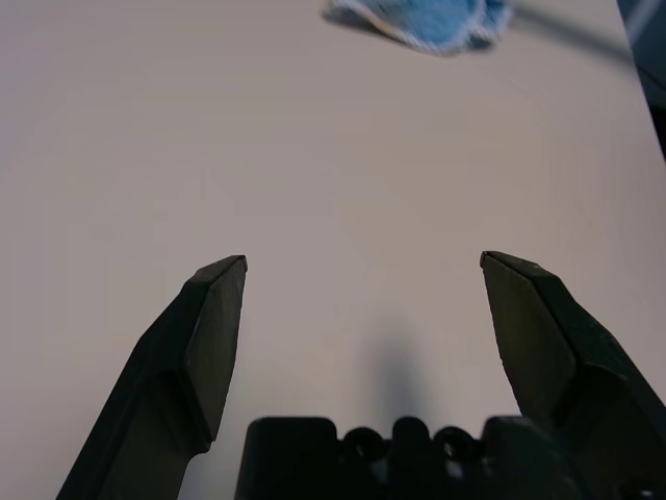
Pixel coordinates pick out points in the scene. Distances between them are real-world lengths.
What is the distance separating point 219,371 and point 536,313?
0.240 ft

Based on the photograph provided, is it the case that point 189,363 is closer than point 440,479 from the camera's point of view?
No

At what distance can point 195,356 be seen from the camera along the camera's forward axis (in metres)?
0.081

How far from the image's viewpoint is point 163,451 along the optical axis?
7.5 cm

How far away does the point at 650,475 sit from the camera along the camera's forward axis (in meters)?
0.064

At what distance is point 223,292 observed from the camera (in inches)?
4.09

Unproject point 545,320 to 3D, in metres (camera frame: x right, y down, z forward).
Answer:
(0.045, 0.015, 0.087)

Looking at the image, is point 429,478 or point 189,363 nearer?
point 429,478

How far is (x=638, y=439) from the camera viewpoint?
0.066 meters

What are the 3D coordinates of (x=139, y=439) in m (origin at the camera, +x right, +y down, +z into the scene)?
(-0.032, 0.031, 0.068)

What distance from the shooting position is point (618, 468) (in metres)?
0.069

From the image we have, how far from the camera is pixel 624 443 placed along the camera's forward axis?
0.225 feet

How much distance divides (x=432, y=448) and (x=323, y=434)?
0.016m

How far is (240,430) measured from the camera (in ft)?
0.517

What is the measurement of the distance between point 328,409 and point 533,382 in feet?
0.314

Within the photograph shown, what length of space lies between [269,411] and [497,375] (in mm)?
105

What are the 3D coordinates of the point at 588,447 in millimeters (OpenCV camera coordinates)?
(48, 37, 77)

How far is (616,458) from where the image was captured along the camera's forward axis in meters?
0.070
